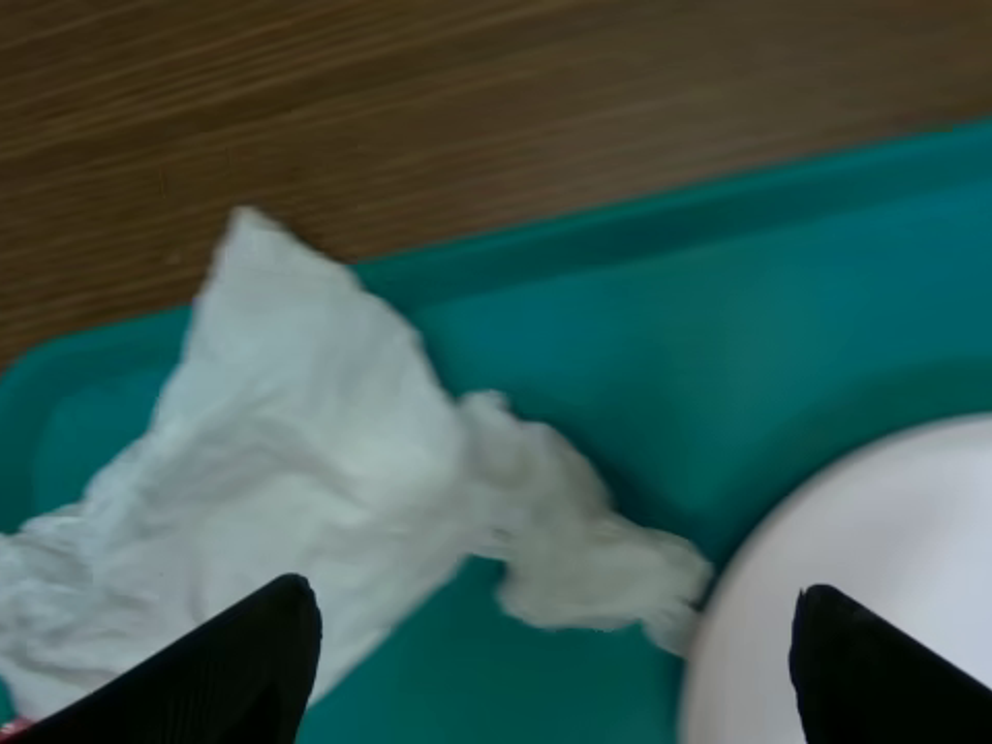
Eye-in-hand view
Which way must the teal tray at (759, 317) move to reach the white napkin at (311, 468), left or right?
left

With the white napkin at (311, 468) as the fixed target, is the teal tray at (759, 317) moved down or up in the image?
down

